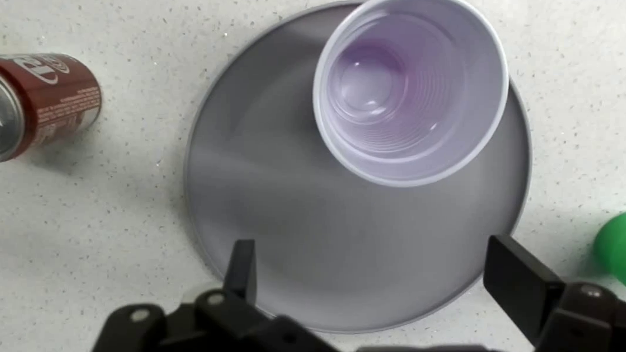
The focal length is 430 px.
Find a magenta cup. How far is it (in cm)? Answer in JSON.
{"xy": [410, 84], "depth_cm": 31.6}
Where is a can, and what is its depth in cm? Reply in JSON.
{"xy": [0, 103], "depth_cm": 21.9}
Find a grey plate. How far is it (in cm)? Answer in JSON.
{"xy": [371, 248], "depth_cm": 36.2}
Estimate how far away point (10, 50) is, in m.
0.308
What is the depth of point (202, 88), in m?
0.319
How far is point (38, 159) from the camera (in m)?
0.335
